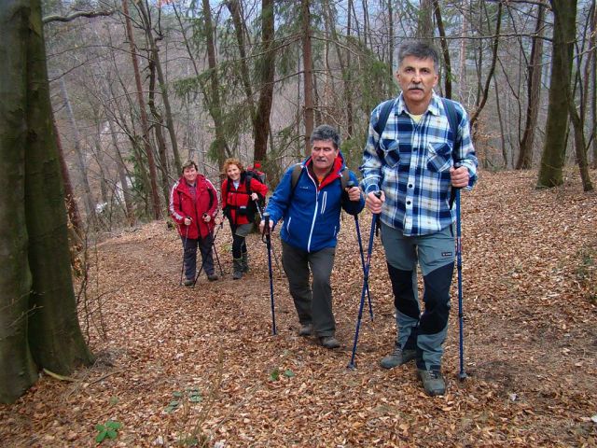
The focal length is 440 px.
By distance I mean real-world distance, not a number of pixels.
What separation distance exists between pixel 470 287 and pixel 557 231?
2.11 metres

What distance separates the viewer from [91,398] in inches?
139

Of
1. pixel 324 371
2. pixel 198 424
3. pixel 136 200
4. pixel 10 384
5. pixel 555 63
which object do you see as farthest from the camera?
pixel 136 200

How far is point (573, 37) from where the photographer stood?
7711 mm

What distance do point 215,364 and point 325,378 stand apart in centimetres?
116

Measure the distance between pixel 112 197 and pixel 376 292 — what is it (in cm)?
2128

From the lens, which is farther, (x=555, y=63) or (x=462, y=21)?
(x=462, y=21)

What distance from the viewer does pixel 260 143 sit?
9.38m

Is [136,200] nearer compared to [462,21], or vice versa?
[462,21]

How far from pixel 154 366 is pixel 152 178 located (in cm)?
1486

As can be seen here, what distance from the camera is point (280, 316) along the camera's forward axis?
560 centimetres

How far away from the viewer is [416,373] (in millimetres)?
3699

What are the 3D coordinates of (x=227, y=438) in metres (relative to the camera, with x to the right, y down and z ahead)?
(-0.50, 1.50, 3.08)

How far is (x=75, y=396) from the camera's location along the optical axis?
3508 millimetres

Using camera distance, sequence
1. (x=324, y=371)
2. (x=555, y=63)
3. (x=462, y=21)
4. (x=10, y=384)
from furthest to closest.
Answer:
(x=462, y=21)
(x=555, y=63)
(x=324, y=371)
(x=10, y=384)

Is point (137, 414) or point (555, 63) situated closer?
point (137, 414)

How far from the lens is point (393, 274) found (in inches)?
144

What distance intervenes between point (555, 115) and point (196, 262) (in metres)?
7.17

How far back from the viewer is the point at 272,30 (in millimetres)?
8500

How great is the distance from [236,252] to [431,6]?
8271mm

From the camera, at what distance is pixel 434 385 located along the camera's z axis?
338cm

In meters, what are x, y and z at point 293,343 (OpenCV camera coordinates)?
(-0.06, 1.28, 4.73)

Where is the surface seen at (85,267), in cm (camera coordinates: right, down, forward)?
(-226, 46, 465)
